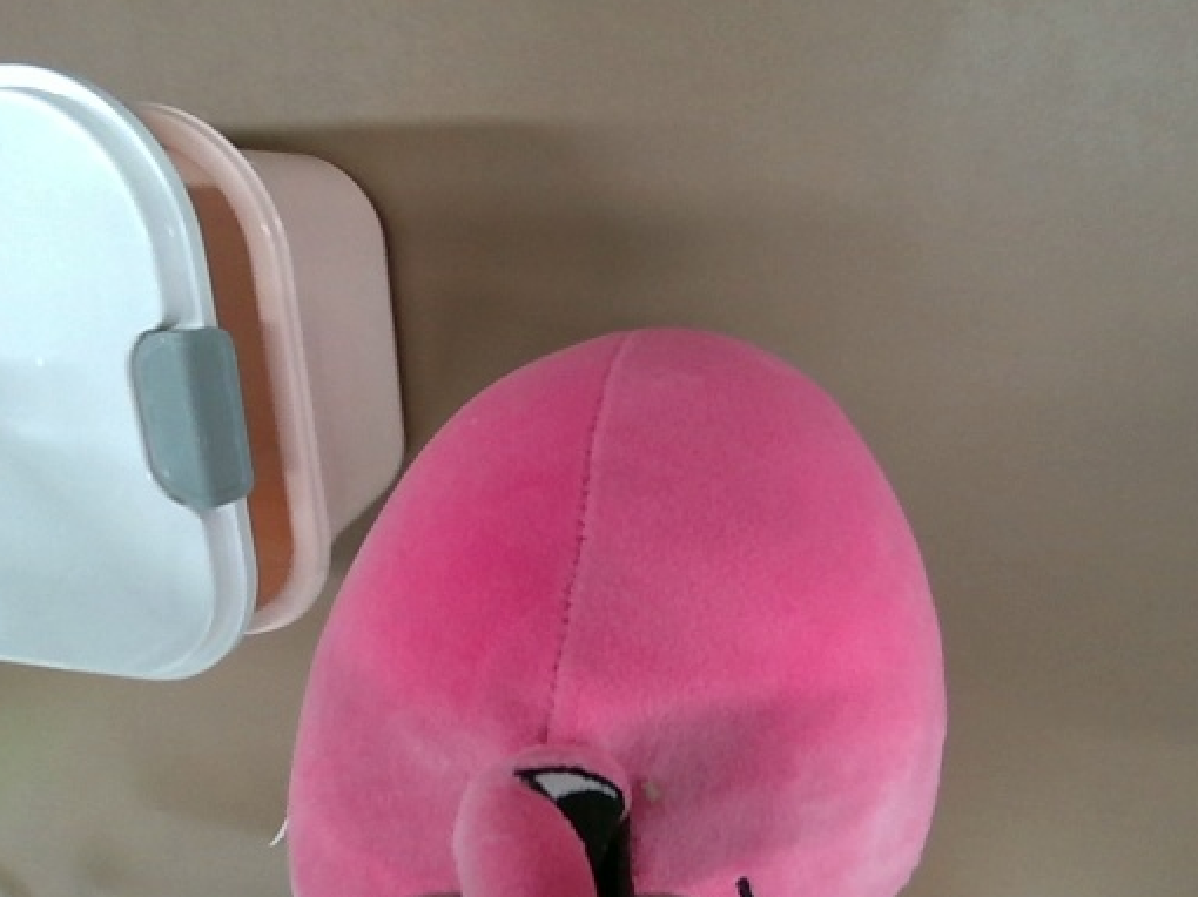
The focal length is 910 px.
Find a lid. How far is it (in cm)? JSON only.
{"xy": [57, 473], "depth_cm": 36.4}
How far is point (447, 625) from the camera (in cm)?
15.6
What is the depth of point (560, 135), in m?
0.451
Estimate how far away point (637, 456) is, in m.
0.168
